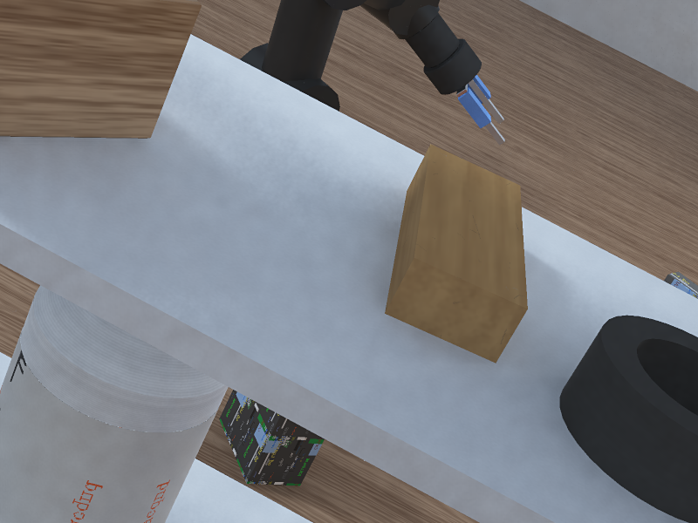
Work out how far the surface at (303,433) is from the camera's viewpoint.
A: 0.51m
B: 1.12m
=> B: 1.12m
If you stretched a string from the surface at (366,21) straight to the surface at (280,482), how long would it be?
A: 1.19m
B: 1.80m
=> B: 1.80m
Depth to the surface at (375,27), please.
A: 1.35m
B: 5.61m
C: 2.75m
=> C: 2.75m
Is the surface at (290,426) nearer than 0.7m to the camera or not?
A: Yes
B: No
=> B: No
I'd like the distance from the camera to the surface at (258,434).
A: 0.59m
B: 1.13m
=> B: 1.13m
In this image, which is closer: the surface at (280,482) or the surface at (366,21)?
A: the surface at (366,21)
B: the surface at (280,482)
=> B: the surface at (280,482)
Does the surface at (225,410) fall at a range of less than 0.65m from the camera?
A: Yes
B: No
=> B: No
